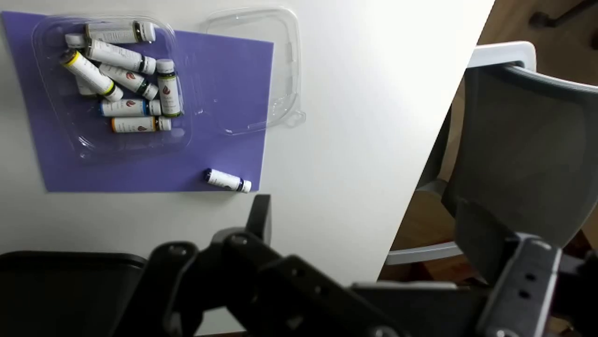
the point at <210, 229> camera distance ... 64.1cm.
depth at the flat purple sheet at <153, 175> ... 55.6cm.
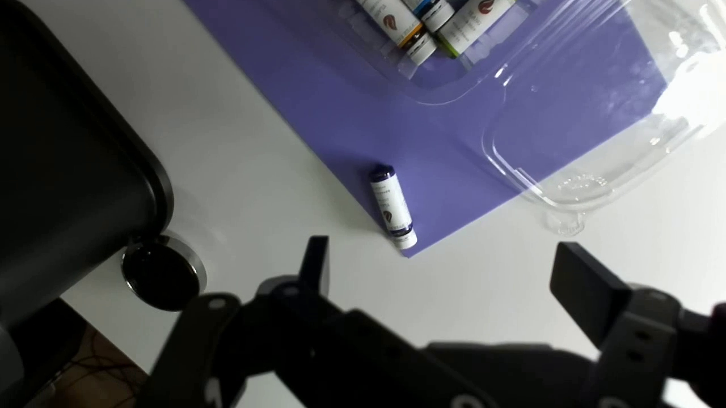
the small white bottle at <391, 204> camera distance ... 37.0cm.
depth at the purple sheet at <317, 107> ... 36.6cm.
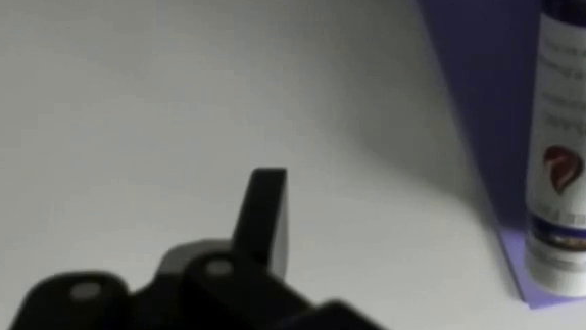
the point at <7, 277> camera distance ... 25.8cm.
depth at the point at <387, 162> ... 20.4cm.
